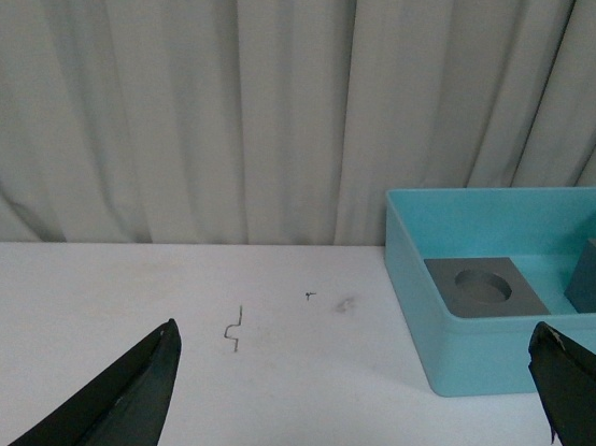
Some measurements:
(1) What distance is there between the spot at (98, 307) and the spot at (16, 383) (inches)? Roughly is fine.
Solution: ~4 inches
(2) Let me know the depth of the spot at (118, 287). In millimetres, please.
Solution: Estimated at 524 millimetres.
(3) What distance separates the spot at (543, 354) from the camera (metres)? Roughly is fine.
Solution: Depth: 0.09 metres.
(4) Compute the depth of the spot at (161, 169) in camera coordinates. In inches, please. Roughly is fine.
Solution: The spot at (161, 169) sits about 21 inches away.
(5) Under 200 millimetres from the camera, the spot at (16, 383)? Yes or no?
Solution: No.
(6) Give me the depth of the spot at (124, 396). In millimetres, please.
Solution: Estimated at 75 millimetres.
